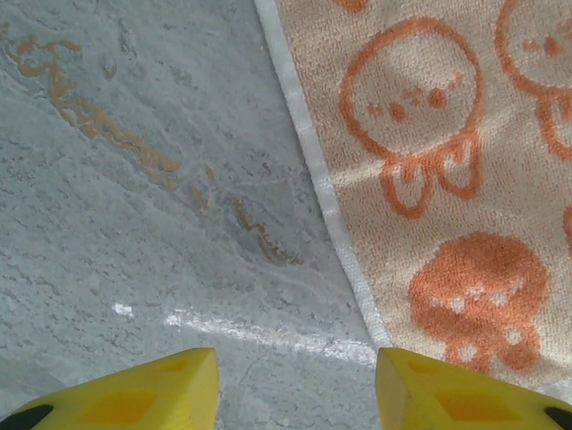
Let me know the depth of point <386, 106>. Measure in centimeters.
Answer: 13.4 centimeters or so.
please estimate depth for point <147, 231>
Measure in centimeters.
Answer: Somewhere near 13.7 centimeters.
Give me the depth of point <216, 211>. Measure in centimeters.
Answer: Depth: 13.7 centimeters.
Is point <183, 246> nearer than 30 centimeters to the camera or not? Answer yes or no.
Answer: yes
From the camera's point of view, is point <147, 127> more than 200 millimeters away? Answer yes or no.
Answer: no
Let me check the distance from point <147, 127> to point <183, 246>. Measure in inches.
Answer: They're about 1.7 inches apart.
